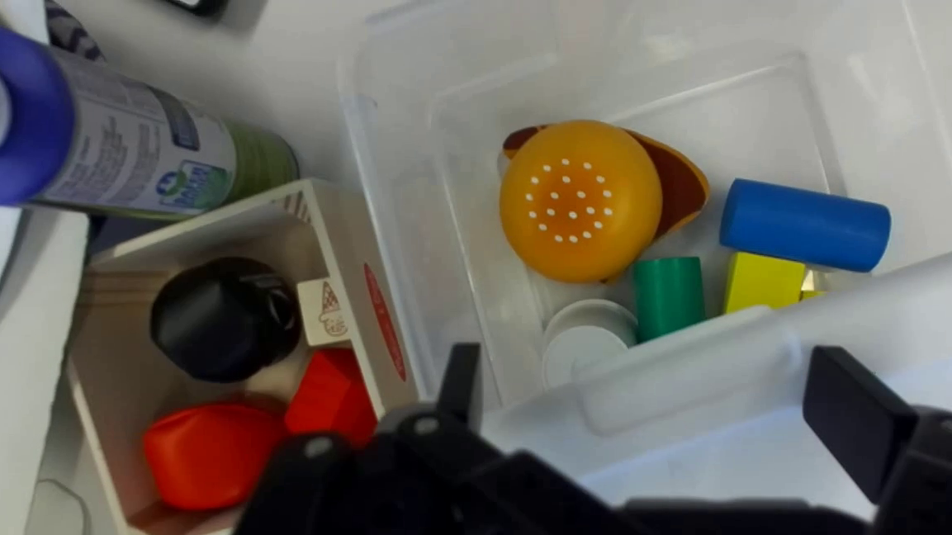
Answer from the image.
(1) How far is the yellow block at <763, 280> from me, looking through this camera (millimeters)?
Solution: 258mm
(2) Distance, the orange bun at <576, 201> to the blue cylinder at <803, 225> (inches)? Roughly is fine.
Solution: 4in
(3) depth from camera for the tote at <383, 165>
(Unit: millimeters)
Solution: 199mm
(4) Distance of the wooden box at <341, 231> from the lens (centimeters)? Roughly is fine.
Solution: 25cm
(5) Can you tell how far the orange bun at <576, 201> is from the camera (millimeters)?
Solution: 253mm
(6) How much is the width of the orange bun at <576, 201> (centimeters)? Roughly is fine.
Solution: 7cm
